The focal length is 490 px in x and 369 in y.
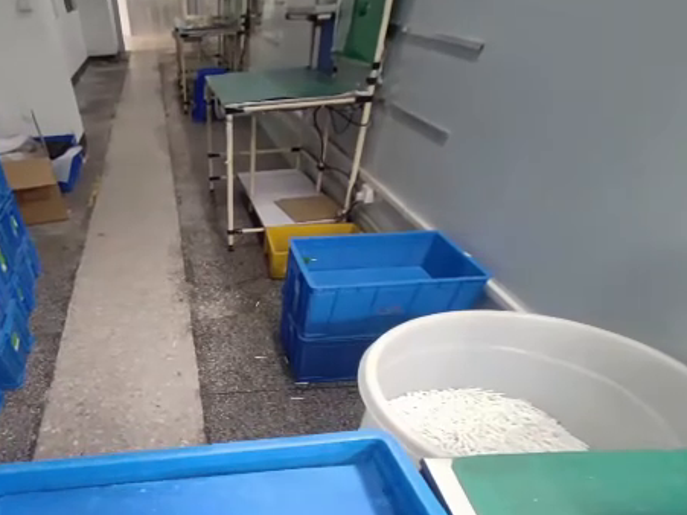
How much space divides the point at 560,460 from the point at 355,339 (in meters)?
1.099

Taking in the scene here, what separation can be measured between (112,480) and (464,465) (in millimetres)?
440

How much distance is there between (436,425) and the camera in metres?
1.262

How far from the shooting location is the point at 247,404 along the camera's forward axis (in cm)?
166.4

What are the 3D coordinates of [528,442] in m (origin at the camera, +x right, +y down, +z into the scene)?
(0.444, 0.588, 1.260)

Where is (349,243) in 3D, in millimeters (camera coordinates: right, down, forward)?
(12, -58, 1896)

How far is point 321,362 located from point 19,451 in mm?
1140

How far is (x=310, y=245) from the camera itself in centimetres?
180.4

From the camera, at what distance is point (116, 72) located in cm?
804.1

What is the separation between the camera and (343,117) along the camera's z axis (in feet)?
8.870

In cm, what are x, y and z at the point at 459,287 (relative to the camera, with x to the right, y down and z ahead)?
(33.3, 13.2, 168.7)

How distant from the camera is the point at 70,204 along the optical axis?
3.067 metres

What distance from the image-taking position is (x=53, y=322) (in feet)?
6.386

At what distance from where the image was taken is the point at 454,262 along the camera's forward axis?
200.9 centimetres

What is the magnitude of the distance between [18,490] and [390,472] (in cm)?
46.9

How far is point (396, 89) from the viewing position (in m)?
2.413
